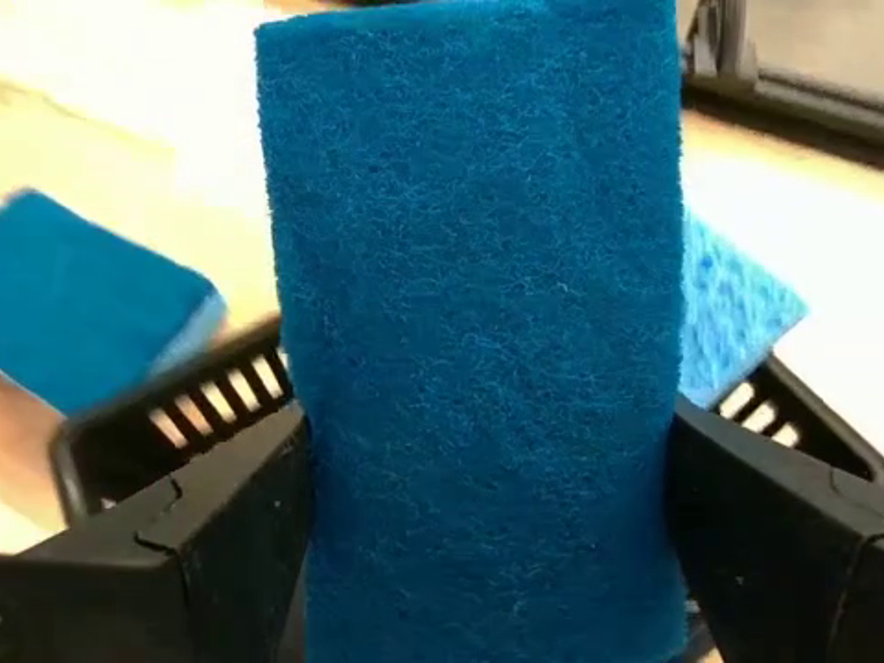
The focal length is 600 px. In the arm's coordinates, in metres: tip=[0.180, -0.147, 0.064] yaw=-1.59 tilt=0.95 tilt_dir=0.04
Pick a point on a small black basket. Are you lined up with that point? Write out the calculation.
Small black basket: at (146, 442)
Going straight down, the gripper lands at: (493, 431)
Error right in the image ≈ -0.090 m
Error up in the image ≈ 0.016 m
Image right, in the arm's axes = (cos(yaw), sin(yaw)) = (cos(-1.59), sin(-1.59)) = (-0.019, -1.000)
Image up, in the arm's axes = (-sin(yaw), cos(yaw)) = (1.000, -0.019)
Move = error right × image right + error up × image up = -0.090 × (-0.019, -1.000) + 0.016 × (1.000, -0.019) = (0.018, 0.090) m
Goal = tip + move = (0.180, -0.147) + (0.018, 0.090) = (0.198, -0.057) m
Length of the move = √(0.018² + 0.090²) = 0.092 m
Lined up (within 0.02 m)? 0.092 ≥ 0.02, so no
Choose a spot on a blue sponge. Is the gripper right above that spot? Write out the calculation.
Blue sponge: at (477, 314)
Going straight down, the gripper lands at: (493, 431)
Error right in the image ≈ -0.002 m
Error up in the image ≈ 0.003 m
Image right, in the arm's axes = (cos(yaw), sin(yaw)) = (cos(-1.59), sin(-1.59)) = (-0.019, -1.000)
Image up, in the arm's axes = (-sin(yaw), cos(yaw)) = (1.000, -0.019)
Move = error right × image right + error up × image up = -0.002 × (-0.019, -1.000) + 0.003 × (1.000, -0.019) = (0.003, 0.002) m
Goal = tip + move = (0.180, -0.147) + (0.003, 0.002) = (0.183, -0.145) m
Length of the move = √(0.003² + 0.002²) = 0.004 m
Lined up (within 0.02 m)? 0.004 < 0.02, so yes
